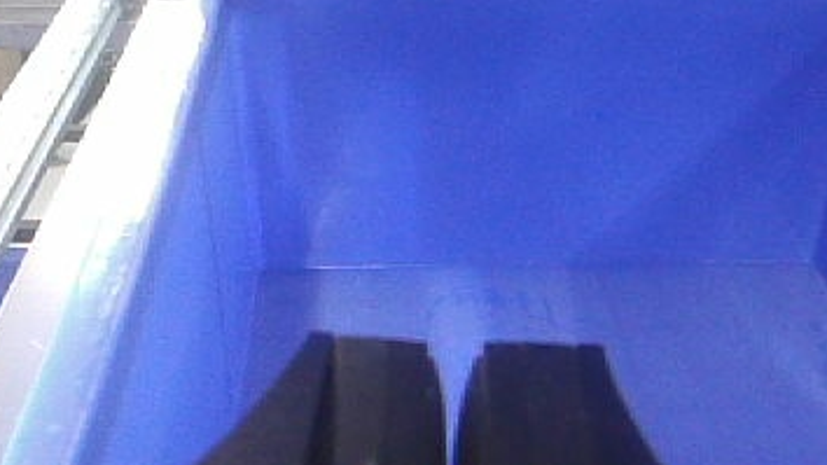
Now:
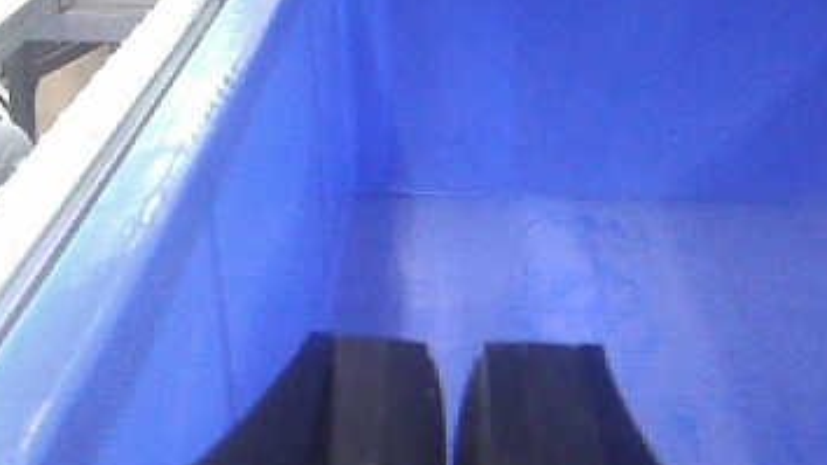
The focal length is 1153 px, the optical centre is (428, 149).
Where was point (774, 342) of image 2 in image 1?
[671, 438]
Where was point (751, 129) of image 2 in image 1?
[652, 197]
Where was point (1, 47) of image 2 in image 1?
out of view
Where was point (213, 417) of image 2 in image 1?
out of view
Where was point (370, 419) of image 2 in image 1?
on the gripper
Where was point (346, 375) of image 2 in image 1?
on the gripper
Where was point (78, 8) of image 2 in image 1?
out of view
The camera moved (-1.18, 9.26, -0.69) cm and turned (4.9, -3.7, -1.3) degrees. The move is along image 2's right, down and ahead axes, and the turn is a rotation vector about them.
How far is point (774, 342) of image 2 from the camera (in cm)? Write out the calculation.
Match in image 1: (671, 438)
Lens distortion: small
Without the rotation = (671, 438) rotated by (-4.9, 3.7, 1.3) degrees = (749, 558)
Shift in y = 558 - 342 = 216 px
Pixels from centre = 558 - 149 = 409 px
Depth = (focal length * move down - pixels from centre * move ahead) / shift = (1153 * 9.26 - 409 * (-0.69)) / 216 = (10676.78 - (-282.21)) / 216 = 10958.99 / 216 = 50.7 cm
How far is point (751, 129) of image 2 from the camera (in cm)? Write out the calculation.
Match in image 1: (652, 197)
Lens distortion: small
Without the rotation = (652, 197) rotated by (-4.9, 3.7, 1.3) degrees = (730, 304)
Shift in y = 304 - 129 = 175 px
Pixels from centre = 304 - 149 = 155 px
Depth = (focal length * move down - pixels from centre * move ahead) / shift = (1153 * 9.26 - 155 * (-0.69)) / 175 = (10676.78 - (-106.95)) / 175 = 10783.73 / 175 = 61.6 cm
